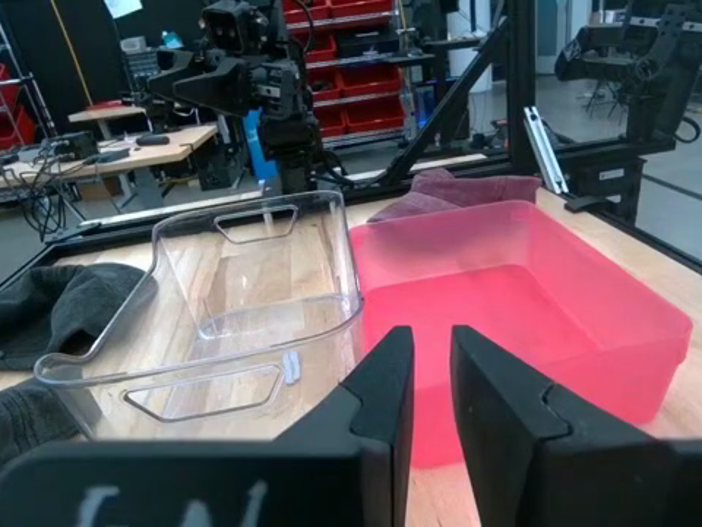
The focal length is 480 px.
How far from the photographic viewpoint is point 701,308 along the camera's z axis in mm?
390

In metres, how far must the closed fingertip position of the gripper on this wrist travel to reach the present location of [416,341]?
0.304

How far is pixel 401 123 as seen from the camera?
362.5 cm

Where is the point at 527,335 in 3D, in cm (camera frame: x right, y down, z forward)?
(14.8, 6.1, 38.6)

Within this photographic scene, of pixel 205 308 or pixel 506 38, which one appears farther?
pixel 506 38

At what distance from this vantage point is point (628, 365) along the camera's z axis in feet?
0.849

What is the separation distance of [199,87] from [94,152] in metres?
1.677

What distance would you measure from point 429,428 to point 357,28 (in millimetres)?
3625

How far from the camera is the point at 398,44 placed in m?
3.434

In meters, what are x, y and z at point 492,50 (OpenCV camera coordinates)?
(0.223, -0.335, 0.728)

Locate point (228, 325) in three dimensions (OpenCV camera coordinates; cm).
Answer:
(-12.1, 6.2, 48.3)

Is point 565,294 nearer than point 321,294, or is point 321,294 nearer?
point 565,294

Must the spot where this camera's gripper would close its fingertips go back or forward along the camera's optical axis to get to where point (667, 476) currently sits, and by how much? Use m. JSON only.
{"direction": "back", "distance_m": 0.074}

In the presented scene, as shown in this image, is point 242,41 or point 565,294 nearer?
point 565,294

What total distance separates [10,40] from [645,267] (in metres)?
4.091

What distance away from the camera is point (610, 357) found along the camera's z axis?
0.253 m

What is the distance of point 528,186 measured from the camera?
24.82 inches

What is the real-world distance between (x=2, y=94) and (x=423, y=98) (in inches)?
111.81

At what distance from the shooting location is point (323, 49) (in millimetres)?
3437

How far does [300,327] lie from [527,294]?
22.1 cm

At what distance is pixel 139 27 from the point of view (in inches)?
129.25

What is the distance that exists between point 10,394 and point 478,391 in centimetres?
37.4

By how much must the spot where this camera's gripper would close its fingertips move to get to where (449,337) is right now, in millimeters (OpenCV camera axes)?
(66, 44, 294)

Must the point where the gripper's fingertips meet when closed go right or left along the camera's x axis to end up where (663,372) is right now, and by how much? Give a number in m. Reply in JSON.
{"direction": "right", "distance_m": 0.168}

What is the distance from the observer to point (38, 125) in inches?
137.69

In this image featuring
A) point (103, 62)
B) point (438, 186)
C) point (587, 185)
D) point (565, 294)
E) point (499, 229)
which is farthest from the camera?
point (103, 62)

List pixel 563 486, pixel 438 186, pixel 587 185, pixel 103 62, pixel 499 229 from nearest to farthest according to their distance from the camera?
pixel 563 486 → pixel 499 229 → pixel 438 186 → pixel 587 185 → pixel 103 62
